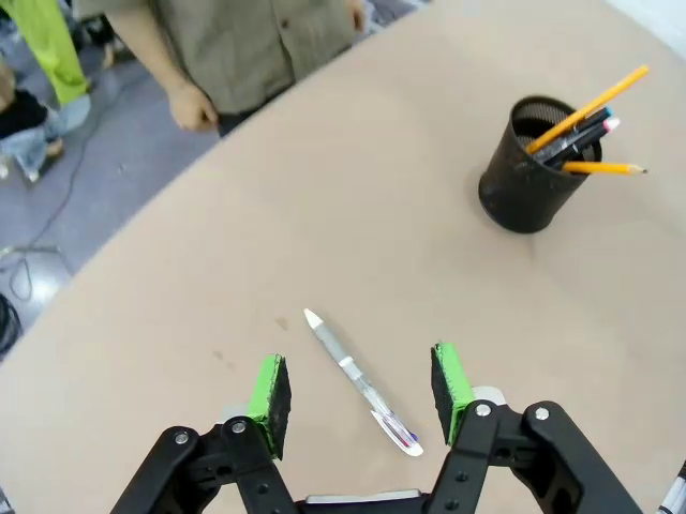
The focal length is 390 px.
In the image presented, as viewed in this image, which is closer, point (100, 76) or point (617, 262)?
point (617, 262)

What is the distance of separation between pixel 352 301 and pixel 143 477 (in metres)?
0.24

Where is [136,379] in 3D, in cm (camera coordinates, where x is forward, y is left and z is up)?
(29.1, 17.6, -10.1)

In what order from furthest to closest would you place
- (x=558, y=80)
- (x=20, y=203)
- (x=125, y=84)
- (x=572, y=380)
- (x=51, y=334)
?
(x=125, y=84) > (x=20, y=203) > (x=558, y=80) > (x=51, y=334) > (x=572, y=380)

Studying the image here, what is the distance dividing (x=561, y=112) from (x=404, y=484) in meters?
0.32

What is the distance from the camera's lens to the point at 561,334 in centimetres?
29.3

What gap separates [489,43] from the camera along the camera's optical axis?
0.43 metres

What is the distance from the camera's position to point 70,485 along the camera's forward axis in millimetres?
253

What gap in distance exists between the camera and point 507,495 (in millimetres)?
248

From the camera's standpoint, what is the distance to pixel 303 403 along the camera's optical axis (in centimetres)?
28.3

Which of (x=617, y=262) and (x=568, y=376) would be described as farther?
(x=617, y=262)

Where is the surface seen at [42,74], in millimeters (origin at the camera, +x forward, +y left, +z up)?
(1818, 2015, 1263)

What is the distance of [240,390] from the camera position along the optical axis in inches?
11.33

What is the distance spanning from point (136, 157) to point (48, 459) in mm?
1511

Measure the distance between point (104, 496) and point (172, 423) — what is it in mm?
106

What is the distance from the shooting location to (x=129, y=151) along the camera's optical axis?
4.931 ft

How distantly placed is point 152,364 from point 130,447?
0.254ft

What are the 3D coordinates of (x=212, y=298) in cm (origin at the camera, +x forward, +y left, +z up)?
(31.6, 11.0, -3.1)

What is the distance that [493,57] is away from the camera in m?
0.42

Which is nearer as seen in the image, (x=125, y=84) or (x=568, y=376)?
(x=568, y=376)

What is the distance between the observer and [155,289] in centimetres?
32.0

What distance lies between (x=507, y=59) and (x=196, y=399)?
0.51m

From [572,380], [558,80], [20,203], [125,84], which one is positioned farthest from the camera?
[125,84]
